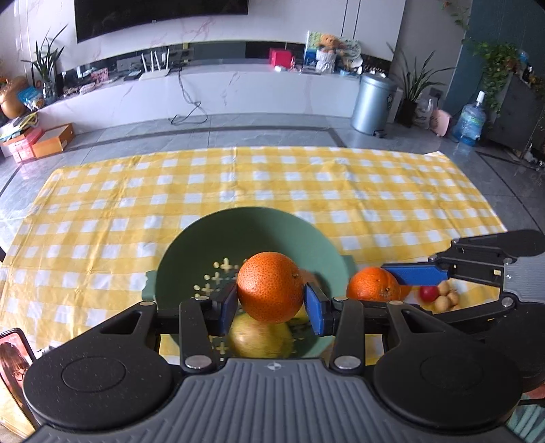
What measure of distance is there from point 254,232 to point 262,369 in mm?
276

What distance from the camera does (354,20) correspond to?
1.35m

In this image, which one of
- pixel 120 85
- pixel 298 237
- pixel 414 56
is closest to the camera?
pixel 298 237

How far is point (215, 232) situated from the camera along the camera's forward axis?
31.0cm

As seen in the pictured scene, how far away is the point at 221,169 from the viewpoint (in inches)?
19.33

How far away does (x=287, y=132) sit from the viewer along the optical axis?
1471mm

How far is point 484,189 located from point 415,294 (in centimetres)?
173.4

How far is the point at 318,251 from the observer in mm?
298

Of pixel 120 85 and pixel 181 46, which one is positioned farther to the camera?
pixel 181 46

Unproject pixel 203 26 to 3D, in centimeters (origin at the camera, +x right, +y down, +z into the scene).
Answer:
(-47.6, -136.4, 127.8)

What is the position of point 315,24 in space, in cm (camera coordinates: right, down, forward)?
(29.7, -144.9, 137.1)

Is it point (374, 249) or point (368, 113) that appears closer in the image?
point (374, 249)

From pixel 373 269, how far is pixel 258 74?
1.60 metres

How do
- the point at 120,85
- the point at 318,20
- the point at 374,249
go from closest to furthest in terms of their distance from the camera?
1. the point at 374,249
2. the point at 120,85
3. the point at 318,20

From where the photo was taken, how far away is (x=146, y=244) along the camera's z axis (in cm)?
35.4

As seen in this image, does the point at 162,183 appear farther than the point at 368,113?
No

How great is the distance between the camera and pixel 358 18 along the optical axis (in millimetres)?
1337

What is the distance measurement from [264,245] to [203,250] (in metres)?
0.08

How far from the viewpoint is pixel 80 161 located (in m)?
1.18

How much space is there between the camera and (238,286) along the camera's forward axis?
15.0 cm

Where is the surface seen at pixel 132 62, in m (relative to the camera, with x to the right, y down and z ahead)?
(-1.012, -1.186, 1.330)

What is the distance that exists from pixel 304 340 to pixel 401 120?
2.14 meters

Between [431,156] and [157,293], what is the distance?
30.71 inches
